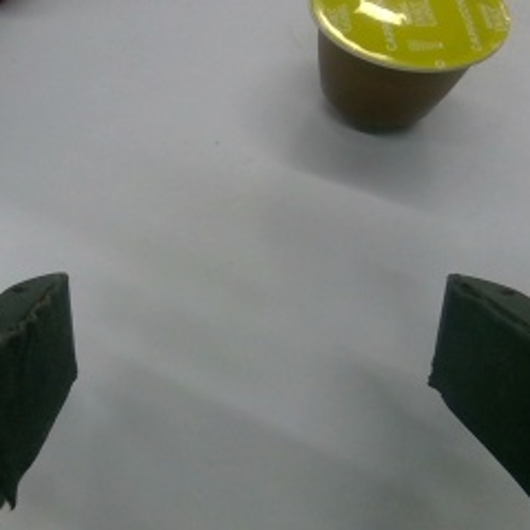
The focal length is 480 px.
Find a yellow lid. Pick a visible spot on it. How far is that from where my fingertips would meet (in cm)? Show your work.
Where the fingertips would meet: at (246, 301), depth ≈ 11.2 cm
Yellow lid: at (416, 36), depth ≈ 12.3 cm
Ahead = object depth - fingertip depth = 12.3 - 11.2 = 1.1 cm
Right of the fingertips ≈ 4.5 cm
Down from the fingertips ≈ -6.8 cm
Total distance = √(ahead² + right² + down²) = √(1.1² + 4.5² + (-6.8)²) = 8.2 cm
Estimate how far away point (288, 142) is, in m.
0.15
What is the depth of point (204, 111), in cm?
15.9
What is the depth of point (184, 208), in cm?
14.0
